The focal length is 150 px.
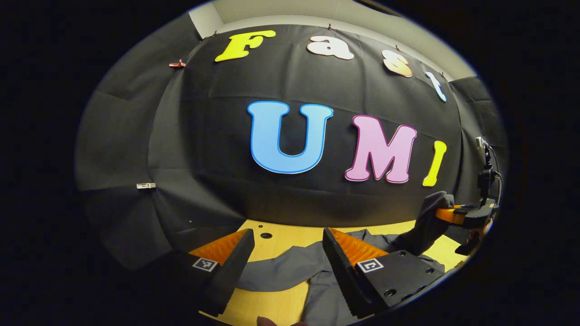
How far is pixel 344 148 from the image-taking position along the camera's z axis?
1.819 feet

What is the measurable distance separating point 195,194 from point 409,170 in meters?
1.079

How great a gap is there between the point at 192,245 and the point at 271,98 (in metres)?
0.904

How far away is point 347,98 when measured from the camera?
51.4 centimetres

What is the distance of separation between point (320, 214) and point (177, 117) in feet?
2.923

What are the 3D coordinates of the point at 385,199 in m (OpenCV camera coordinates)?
(0.476, 0.191, 0.592)

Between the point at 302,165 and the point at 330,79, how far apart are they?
1.440ft

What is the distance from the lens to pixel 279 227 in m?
0.669

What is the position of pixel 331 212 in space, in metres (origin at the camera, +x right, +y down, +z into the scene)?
(0.197, 0.246, 0.633)

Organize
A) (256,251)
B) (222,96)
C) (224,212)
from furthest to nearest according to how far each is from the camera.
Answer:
(224,212)
(222,96)
(256,251)

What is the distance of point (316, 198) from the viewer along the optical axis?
615 mm

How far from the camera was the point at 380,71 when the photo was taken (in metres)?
0.463

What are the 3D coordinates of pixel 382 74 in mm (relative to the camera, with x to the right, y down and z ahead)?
(460, -513, 466)

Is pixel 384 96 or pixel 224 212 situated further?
pixel 224 212

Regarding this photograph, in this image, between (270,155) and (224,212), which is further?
(224,212)

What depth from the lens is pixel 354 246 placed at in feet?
0.313

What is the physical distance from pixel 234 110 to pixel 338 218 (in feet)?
2.413

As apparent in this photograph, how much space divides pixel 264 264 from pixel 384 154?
68.4cm

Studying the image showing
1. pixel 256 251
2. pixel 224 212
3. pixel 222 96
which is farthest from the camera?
pixel 224 212

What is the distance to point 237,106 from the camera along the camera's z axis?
53.8 cm

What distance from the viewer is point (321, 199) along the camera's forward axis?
61.5 cm

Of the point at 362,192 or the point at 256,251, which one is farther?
the point at 362,192

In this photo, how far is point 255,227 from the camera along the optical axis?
643 mm
